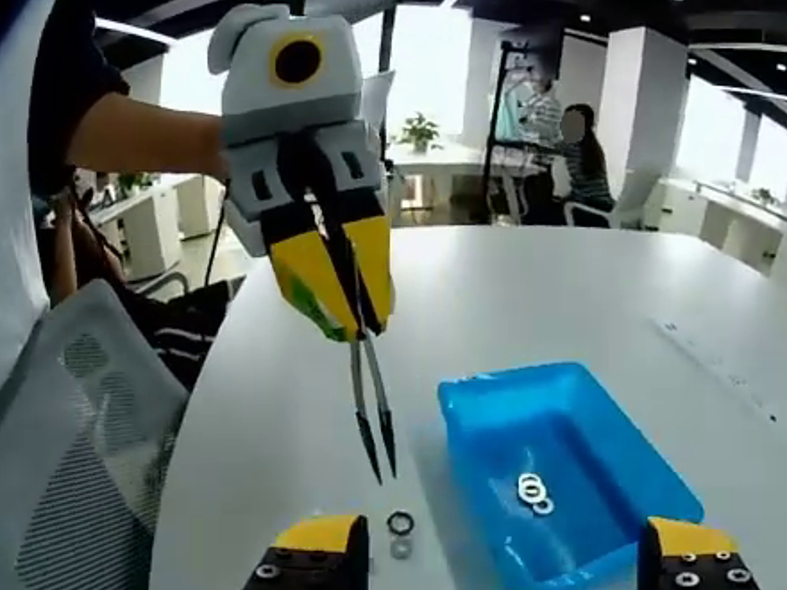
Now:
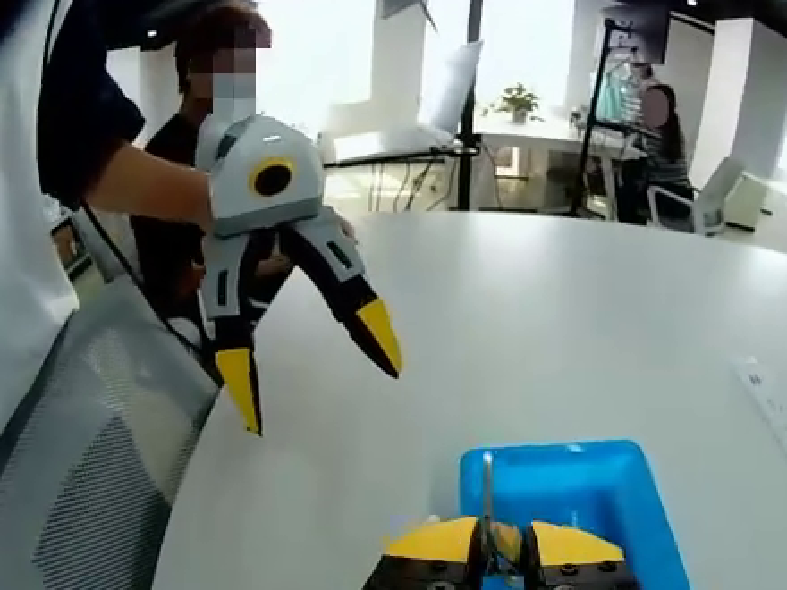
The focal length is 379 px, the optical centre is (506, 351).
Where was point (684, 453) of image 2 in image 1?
[620, 382]
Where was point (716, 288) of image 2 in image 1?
[623, 265]
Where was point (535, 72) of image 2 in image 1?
[434, 100]
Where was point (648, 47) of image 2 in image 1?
[543, 65]
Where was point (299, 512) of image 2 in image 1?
[287, 475]
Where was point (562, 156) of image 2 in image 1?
[465, 180]
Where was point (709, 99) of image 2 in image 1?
[603, 109]
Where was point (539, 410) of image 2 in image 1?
[486, 365]
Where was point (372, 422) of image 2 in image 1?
[341, 393]
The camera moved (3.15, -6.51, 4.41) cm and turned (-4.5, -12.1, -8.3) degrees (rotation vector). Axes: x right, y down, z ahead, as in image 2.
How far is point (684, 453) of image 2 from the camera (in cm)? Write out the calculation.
Same point in image 1: (620, 382)
Lens distortion: too large to triangulate
Estimated depth: about 30.4 cm
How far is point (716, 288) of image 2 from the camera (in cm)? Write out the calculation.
Same point in image 1: (623, 265)
Lens distortion: too large to triangulate
Estimated depth: about 57.1 cm
